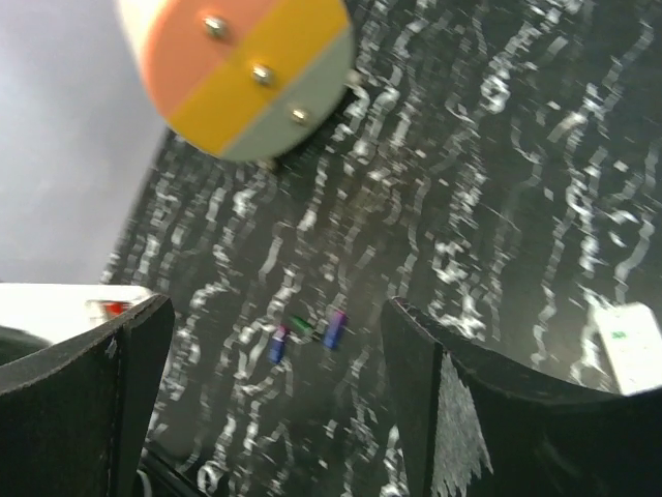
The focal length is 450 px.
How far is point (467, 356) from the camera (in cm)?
9.1
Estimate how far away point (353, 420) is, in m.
0.447
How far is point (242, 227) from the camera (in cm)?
62.5
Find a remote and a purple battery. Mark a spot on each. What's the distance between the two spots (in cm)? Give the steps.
Remote: at (642, 364), depth ≈ 32.1 cm
Purple battery: at (337, 321), depth ≈ 48.7 cm
Difference in the image plane ≈ 20.7 cm
Depth difference = 48.7 − 32.1 = 16.6 cm
Distance = √(difference in the image plane² + depth difference²) = √(20.7² + 16.6²) = 26.5 cm
